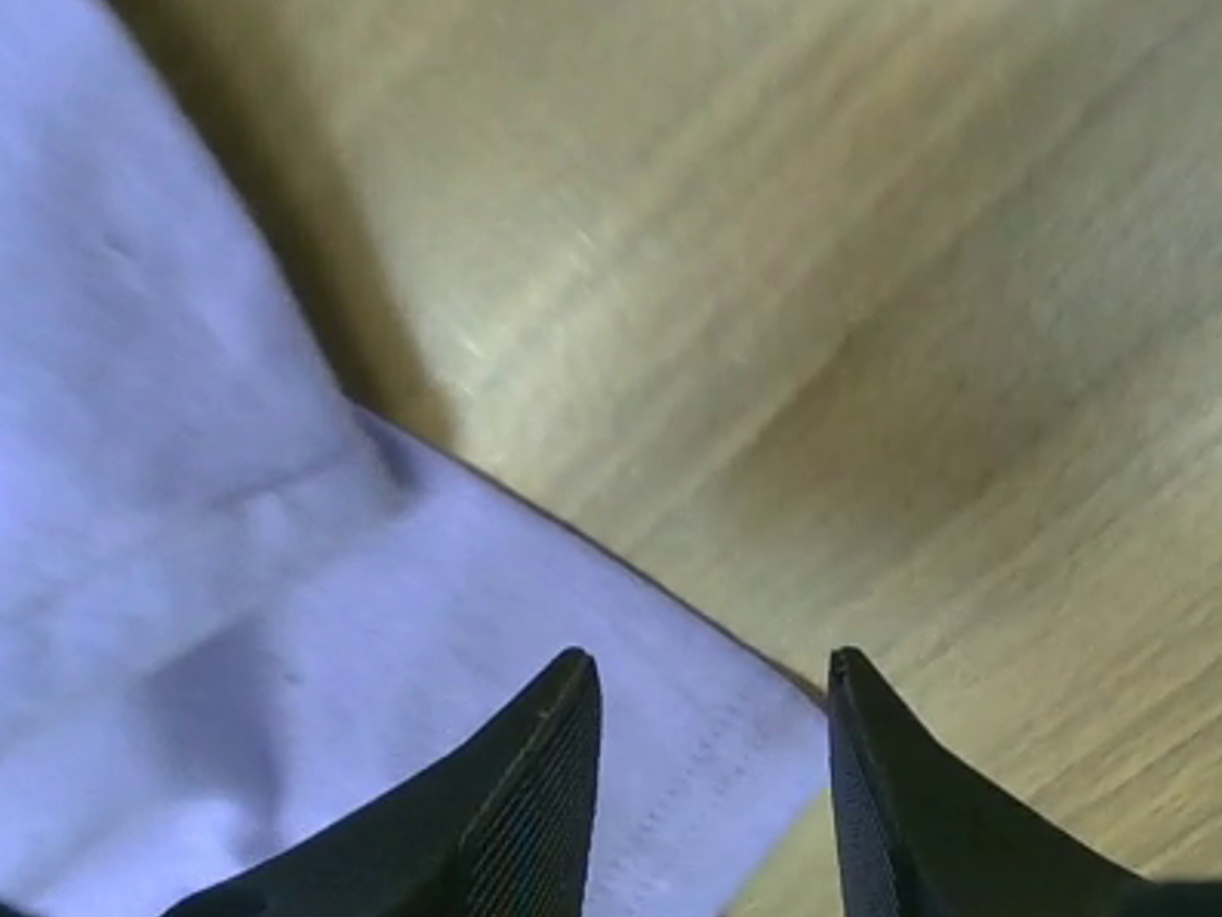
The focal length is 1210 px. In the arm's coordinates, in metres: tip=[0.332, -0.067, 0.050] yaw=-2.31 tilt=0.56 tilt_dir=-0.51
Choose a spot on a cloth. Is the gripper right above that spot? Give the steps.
Cloth: pixel (127, 604)
Where the gripper would land: (750, 568)
Offset right in the image: about -0.079 m
Offset up in the image: about 0.005 m, after correcting for the viewing angle (in raw pixels, the point is below the landing spot)
Image right, in the arm's axes = (cos(yaw), sin(yaw)) = (cos(-2.31), sin(-2.31)) = (-0.674, -0.739)
Image up, in the arm's axes = (-sin(yaw), cos(yaw)) = (0.739, -0.674)
Move = offset right * image right + offset up * image up = -0.079 * (-0.674, -0.739) + 0.005 * (0.739, -0.674) = (0.057, 0.055) m
Target = tip + move = (0.332, -0.067) + (0.057, 0.055) = (0.389, -0.012) m
Length of the move = sqrt(0.057^2 + 0.055^2) = 0.079 m
Lined up (within 0.02 m)? 0.079 >= 0.02, so no
